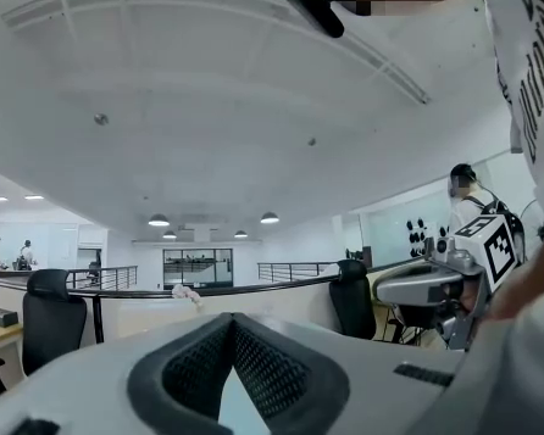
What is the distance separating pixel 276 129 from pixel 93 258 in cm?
594.4

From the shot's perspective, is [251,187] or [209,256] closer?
[251,187]

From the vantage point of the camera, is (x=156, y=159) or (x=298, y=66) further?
(x=156, y=159)

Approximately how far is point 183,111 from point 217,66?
91.2 centimetres

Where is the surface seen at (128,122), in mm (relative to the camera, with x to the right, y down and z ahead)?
(-2246, -1618, 2211)

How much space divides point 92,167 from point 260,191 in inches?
167.32

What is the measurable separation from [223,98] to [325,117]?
1805 mm

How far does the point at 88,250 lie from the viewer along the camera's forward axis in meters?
3.578

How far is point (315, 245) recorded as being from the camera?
18.535 ft

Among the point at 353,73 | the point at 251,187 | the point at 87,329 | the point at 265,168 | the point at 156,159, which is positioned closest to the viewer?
the point at 87,329

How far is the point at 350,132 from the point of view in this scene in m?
3.558

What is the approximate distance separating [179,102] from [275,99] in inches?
57.58

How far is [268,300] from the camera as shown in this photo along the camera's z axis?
3.883 ft

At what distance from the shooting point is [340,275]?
1.324 metres

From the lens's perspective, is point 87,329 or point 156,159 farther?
point 156,159

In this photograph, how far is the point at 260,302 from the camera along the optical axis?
1.153 meters

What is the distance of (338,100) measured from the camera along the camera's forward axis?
2.779m

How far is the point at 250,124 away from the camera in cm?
304.2

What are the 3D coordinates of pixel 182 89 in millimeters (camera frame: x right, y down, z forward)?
(-1170, -1848, 2078)

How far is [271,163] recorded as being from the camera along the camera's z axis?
13.945ft

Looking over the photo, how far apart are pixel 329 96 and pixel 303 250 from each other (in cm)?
454.0

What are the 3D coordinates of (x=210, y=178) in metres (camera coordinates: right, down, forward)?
(-1.513, -0.998, 4.348)

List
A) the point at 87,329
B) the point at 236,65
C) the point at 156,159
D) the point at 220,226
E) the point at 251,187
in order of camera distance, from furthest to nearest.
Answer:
the point at 220,226
the point at 251,187
the point at 156,159
the point at 236,65
the point at 87,329
